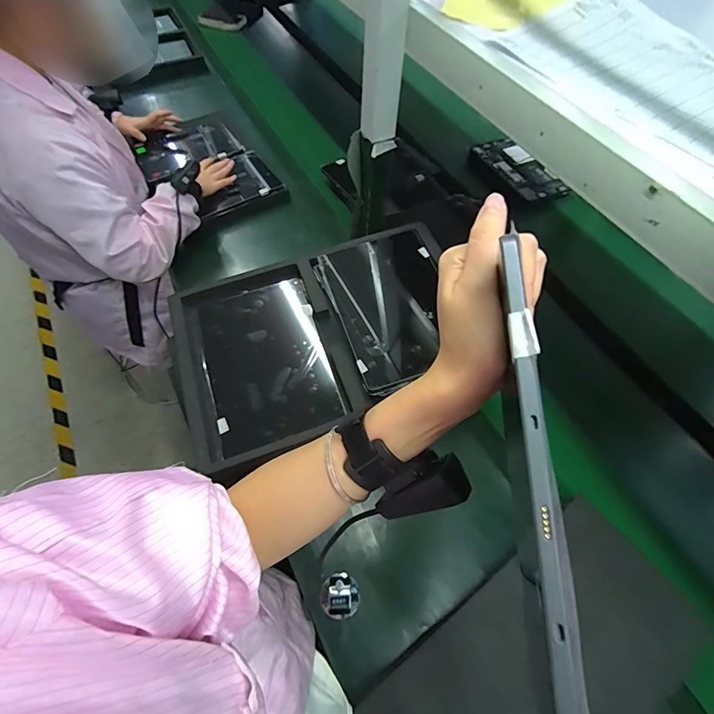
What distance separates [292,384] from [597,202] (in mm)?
411

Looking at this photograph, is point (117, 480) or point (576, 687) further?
point (117, 480)

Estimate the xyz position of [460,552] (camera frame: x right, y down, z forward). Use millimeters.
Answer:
(155, 291, 619)

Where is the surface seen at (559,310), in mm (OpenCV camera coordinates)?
(560, -130, 1149)

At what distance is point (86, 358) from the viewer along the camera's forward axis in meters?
1.686

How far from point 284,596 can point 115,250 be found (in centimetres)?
66.4

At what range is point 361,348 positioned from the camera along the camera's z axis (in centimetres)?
57.9

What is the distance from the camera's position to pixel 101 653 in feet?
0.606

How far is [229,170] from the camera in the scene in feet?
3.295

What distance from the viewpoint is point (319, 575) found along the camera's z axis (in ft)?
1.940

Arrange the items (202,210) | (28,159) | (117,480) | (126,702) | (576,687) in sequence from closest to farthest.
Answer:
(576,687) → (126,702) → (117,480) → (28,159) → (202,210)

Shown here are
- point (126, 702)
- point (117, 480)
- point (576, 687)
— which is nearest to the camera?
point (576, 687)

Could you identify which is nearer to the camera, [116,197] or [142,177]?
[116,197]

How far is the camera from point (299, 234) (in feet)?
3.251

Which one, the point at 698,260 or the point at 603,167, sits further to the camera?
the point at 603,167

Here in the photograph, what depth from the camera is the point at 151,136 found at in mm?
1128

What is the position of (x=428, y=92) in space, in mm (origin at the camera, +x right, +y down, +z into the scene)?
(206, -766, 1205)

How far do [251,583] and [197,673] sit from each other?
50 millimetres

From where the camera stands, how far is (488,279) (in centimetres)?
22.0

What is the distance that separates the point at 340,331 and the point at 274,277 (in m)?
0.157

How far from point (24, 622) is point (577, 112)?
0.527 m

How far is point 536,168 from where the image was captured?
1121mm

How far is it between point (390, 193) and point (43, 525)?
2.877 ft
